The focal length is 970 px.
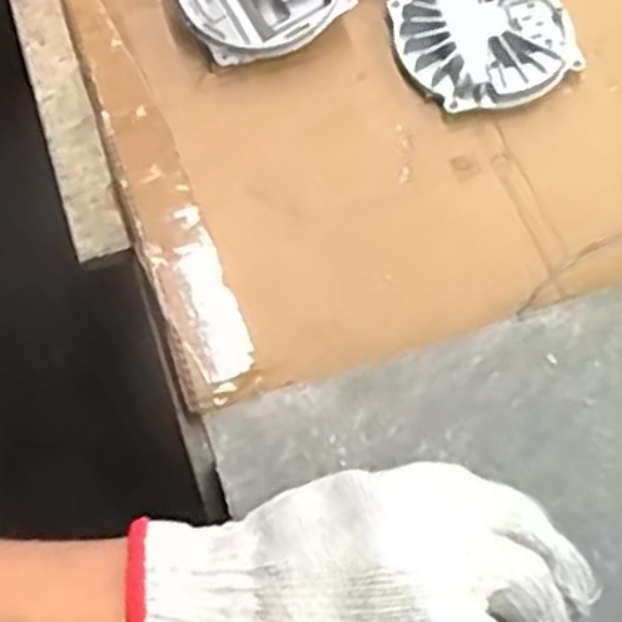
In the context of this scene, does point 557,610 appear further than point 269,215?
No

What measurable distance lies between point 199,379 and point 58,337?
3.148 ft

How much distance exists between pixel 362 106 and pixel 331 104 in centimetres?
1.9

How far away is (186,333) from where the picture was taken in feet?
1.724

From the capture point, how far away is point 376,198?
22.60 inches

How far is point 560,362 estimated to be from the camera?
459 millimetres

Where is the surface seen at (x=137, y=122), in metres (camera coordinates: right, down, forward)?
(-0.107, -0.116, 0.594)

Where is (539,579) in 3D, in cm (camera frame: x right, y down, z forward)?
(8.1, 9.5, 35.2)

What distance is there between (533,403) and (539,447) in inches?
0.83

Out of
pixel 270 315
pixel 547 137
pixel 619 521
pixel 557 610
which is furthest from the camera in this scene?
pixel 547 137

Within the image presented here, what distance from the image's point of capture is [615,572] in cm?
41.7

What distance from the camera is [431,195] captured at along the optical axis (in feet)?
1.884

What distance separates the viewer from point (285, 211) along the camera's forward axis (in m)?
0.569

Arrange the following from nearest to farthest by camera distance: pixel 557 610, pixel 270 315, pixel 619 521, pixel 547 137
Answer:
pixel 557 610
pixel 619 521
pixel 270 315
pixel 547 137

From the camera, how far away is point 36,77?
0.614m

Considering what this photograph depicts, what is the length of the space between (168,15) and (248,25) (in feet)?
0.189

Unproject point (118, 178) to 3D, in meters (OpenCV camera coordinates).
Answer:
(-0.115, -0.079, 0.577)

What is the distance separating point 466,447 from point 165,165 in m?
0.256

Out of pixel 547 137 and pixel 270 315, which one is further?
pixel 547 137

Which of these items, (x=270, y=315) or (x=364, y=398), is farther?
(x=270, y=315)

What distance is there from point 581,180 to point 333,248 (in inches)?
6.17

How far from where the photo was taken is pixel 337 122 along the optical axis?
23.52 inches

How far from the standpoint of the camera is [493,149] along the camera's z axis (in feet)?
1.928
